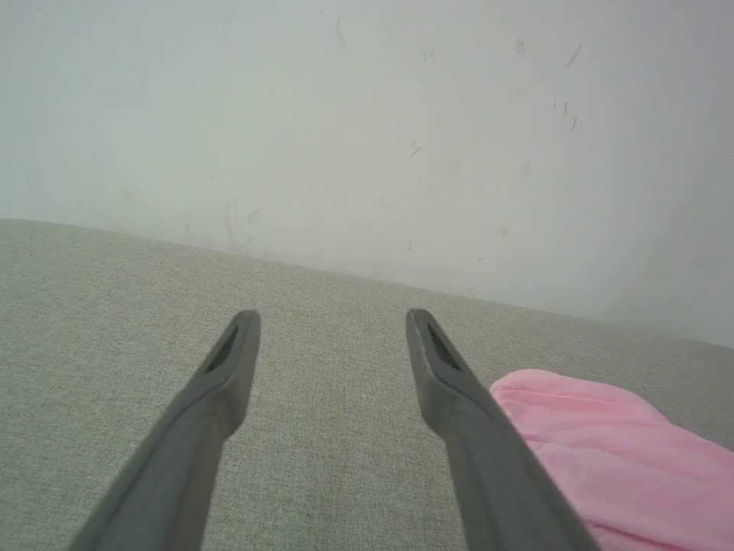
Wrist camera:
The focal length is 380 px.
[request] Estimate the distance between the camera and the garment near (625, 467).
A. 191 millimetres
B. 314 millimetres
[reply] A
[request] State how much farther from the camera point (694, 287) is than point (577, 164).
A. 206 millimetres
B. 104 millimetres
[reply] B
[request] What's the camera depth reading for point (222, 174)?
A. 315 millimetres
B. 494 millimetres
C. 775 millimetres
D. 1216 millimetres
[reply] B
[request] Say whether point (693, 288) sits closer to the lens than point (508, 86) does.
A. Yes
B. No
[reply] B
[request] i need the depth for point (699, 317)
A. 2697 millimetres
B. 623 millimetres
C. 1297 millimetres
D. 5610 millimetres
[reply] B
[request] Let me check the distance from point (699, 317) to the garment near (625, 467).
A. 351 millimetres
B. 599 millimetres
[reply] B
